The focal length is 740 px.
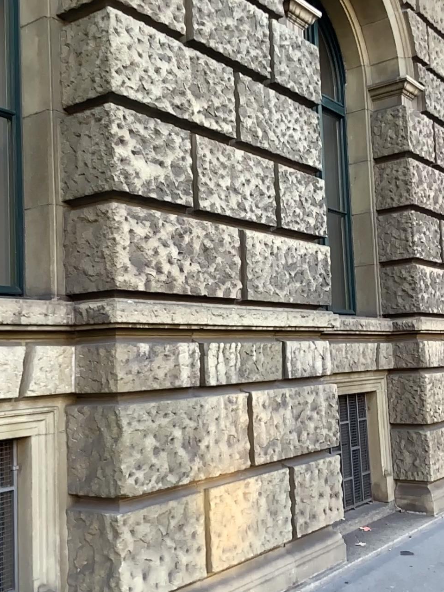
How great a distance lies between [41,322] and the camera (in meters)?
3.56

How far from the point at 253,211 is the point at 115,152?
119cm

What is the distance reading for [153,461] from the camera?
381 cm

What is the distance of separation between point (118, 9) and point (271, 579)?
3.39 metres

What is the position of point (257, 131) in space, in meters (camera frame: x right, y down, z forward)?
(0.23, -1.08, 4.82)

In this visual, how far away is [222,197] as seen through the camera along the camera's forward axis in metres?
4.47

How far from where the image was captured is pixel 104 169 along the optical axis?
3.77m

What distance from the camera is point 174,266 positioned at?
408 centimetres

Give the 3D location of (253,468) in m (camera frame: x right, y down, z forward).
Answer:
(0.20, 1.05, 4.50)

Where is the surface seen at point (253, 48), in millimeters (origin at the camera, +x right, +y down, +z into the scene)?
(213, -1654, 4886)

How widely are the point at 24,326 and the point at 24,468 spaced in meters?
0.71

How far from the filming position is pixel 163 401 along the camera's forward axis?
3.94m

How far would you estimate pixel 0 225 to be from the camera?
453 cm

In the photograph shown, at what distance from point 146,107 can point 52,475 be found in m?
1.99

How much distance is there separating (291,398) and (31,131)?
237cm

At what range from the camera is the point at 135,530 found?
3693 mm

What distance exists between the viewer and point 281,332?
4.88m
